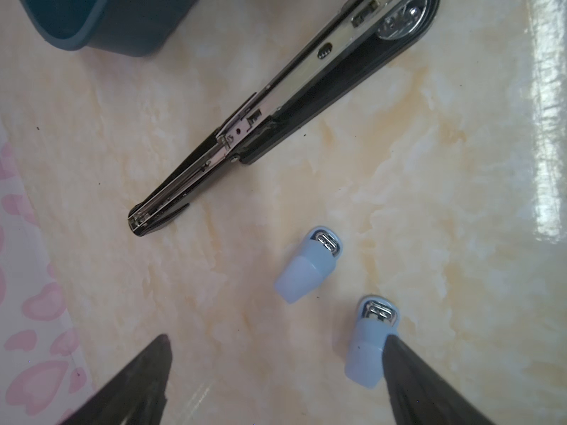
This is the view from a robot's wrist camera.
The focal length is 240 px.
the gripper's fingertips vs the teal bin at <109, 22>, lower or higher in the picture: lower
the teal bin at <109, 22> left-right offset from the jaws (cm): 10.5 left
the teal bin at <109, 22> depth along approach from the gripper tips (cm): 13.0
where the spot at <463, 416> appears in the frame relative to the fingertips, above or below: below
